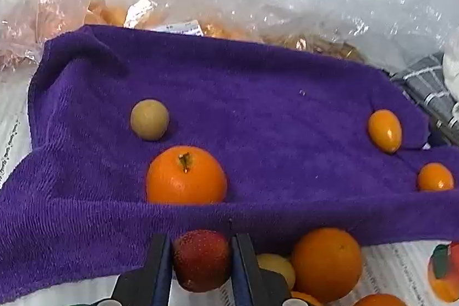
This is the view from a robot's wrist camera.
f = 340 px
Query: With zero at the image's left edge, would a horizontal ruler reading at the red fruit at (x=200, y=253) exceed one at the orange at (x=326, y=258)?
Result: no
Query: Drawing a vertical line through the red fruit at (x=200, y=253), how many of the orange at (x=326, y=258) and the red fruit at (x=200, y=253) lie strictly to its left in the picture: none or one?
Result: none
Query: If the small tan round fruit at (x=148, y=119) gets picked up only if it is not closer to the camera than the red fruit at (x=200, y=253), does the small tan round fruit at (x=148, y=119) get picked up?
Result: yes
